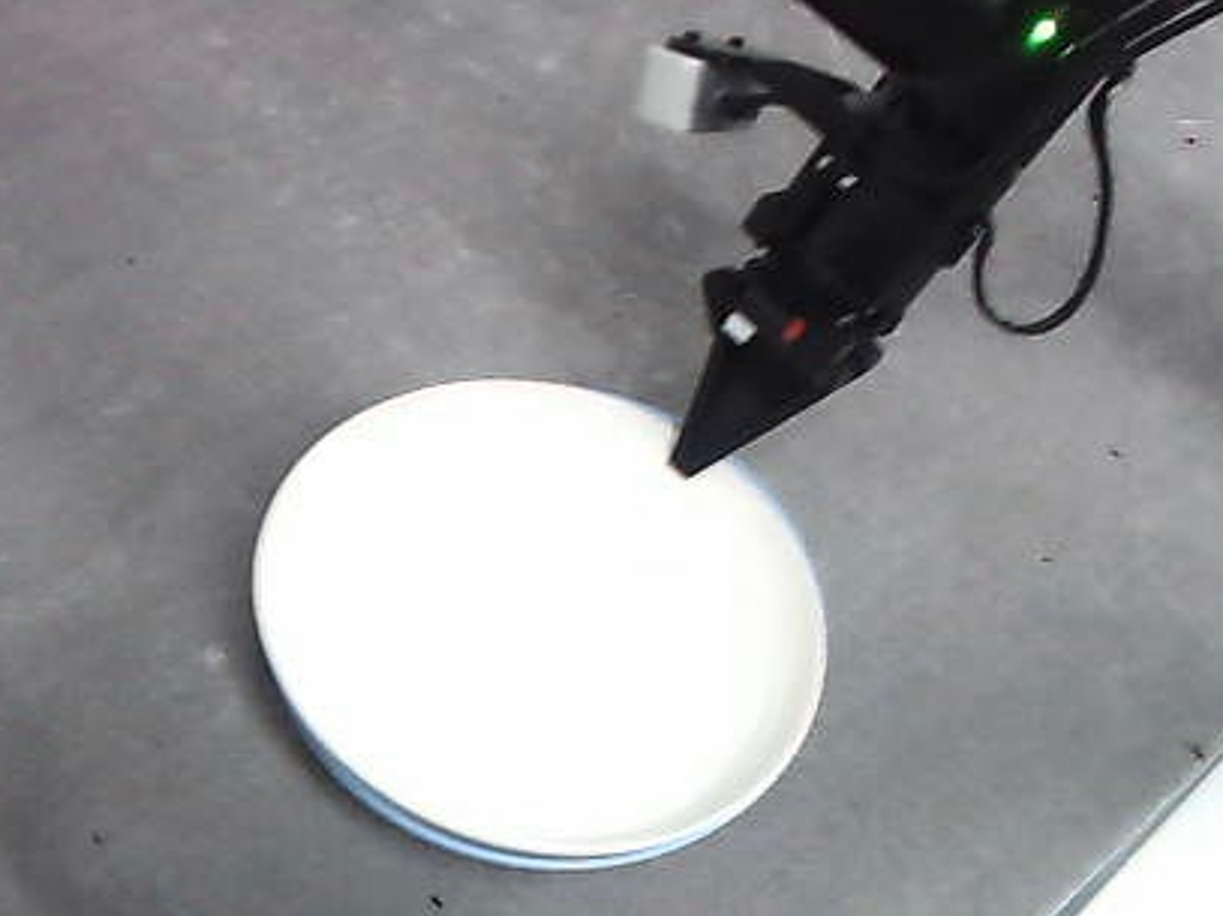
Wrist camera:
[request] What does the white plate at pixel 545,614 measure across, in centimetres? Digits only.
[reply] 22.3
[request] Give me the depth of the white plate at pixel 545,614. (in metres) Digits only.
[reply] 0.541
